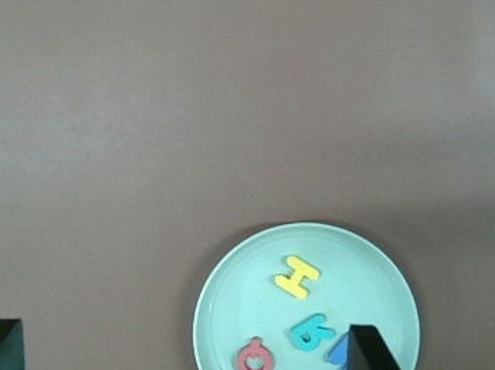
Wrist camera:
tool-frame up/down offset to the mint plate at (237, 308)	down: 12 cm
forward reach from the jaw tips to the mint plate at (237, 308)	33 cm
